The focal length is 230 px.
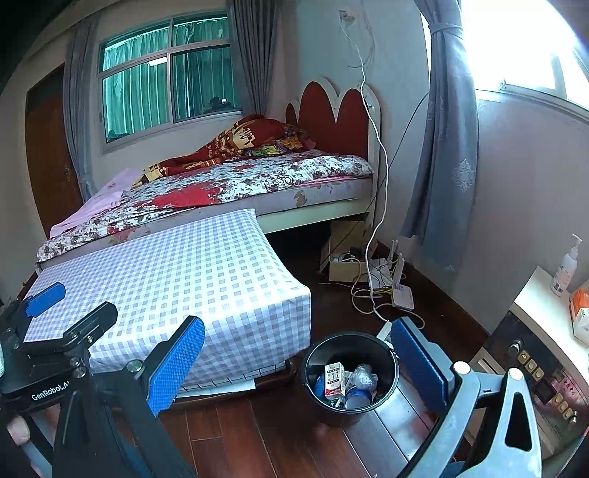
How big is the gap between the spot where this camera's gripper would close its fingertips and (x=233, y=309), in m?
0.324

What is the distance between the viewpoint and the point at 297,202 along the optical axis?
102.5 cm

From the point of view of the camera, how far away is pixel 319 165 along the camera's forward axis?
1031 mm

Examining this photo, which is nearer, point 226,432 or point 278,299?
point 278,299

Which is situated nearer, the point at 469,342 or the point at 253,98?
the point at 469,342

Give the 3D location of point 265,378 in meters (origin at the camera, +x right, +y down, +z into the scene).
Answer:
(-0.095, 0.386, 0.613)

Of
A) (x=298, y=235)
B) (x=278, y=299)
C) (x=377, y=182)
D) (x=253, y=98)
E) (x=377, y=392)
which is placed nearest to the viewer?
(x=278, y=299)

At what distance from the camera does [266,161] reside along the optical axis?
136.9cm

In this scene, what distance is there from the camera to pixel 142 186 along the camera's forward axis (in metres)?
1.252

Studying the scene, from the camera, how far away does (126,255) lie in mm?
632

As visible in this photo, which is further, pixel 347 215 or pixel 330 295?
pixel 347 215

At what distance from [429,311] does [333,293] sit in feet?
1.558

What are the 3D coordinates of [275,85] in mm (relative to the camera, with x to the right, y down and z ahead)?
(-224, -1743, 1858)

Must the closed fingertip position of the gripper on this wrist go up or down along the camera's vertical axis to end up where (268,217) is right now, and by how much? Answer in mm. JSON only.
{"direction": "up", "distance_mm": 197}

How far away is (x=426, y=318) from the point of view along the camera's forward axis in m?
0.867

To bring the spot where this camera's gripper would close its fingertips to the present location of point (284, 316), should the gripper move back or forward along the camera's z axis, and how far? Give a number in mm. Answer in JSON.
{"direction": "forward", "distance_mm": 337}

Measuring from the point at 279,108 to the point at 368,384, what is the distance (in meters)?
2.411

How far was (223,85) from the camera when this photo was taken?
6.108 ft

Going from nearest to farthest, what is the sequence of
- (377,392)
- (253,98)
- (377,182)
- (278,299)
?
(278,299), (377,392), (377,182), (253,98)

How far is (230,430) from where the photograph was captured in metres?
0.531

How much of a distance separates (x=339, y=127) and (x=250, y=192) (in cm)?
78.9

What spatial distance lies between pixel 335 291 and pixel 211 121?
1986 millimetres

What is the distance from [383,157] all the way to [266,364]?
3.559ft

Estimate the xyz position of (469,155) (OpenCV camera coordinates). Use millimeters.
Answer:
(529, -300, 494)

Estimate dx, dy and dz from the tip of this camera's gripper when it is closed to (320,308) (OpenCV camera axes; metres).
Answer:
(0.106, 0.210, 0.859)

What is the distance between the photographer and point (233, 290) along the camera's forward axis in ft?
1.514

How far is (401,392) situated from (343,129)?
139.2 cm
